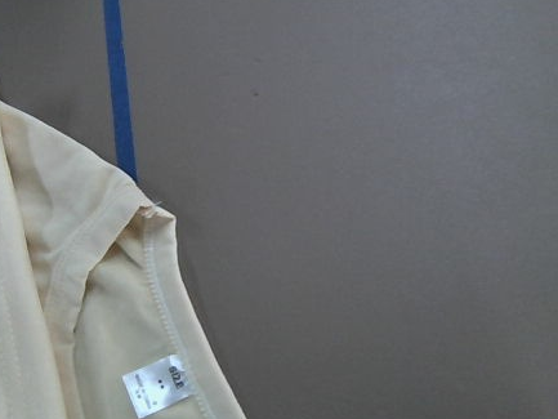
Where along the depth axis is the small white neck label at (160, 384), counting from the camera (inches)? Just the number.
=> 10.5
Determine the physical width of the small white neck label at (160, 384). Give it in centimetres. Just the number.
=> 2.7
